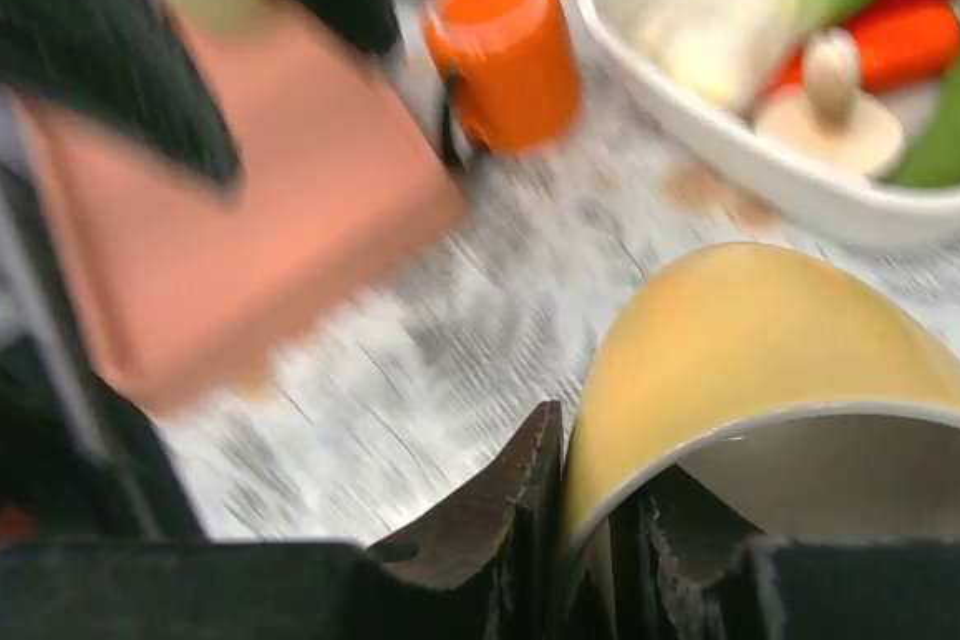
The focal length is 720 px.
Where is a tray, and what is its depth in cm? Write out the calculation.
Position in the image: (203, 276)
Edges: (64, 269), (410, 117)
Apparent size = sqrt((410 - 64)**2 + (269 - 117)**2) = 378 px
Physical size ~ 23.2 cm
Distance = focal length * physical size / apparent size = 720 * 23.2 / 378 = 44.2 cm
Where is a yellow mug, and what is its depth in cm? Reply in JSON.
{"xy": [770, 380], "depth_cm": 10.1}
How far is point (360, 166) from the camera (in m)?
0.467
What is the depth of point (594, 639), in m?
0.113
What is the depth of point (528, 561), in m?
0.084
